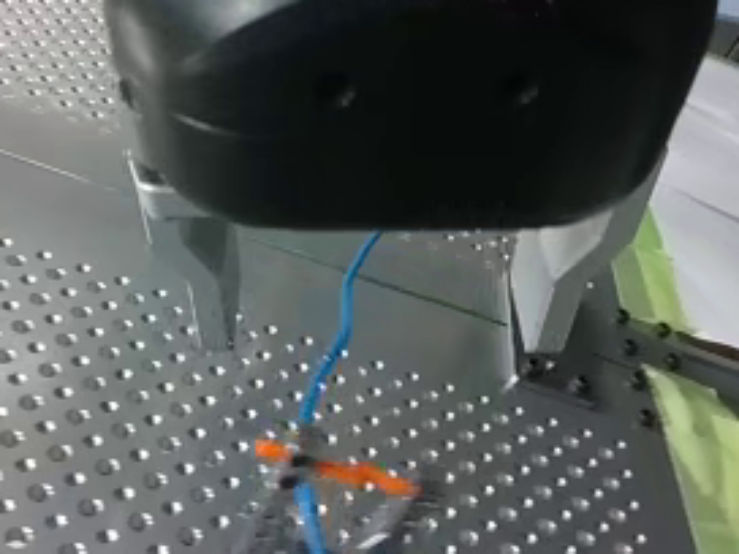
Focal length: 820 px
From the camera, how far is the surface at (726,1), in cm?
approx. 111.5 cm
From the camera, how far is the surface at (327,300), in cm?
approx. 46.0 cm
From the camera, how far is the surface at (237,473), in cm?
approx. 35.0 cm
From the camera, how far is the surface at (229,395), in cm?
approx. 38.7 cm
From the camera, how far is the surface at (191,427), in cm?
approx. 36.0 cm
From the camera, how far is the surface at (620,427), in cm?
approx. 46.6 cm
